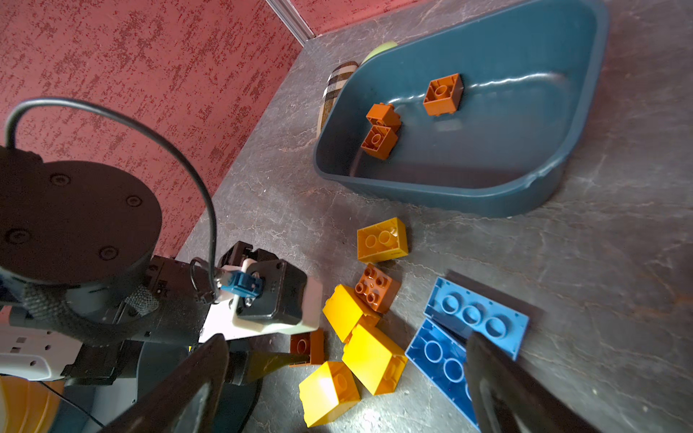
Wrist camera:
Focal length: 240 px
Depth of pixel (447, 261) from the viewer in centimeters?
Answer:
21.6
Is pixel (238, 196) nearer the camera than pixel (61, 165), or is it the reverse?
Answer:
pixel (61, 165)
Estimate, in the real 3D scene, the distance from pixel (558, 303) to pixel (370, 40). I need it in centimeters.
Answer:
48.4
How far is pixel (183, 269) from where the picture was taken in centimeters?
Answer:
19.2
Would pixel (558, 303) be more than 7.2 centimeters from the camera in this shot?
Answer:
Yes
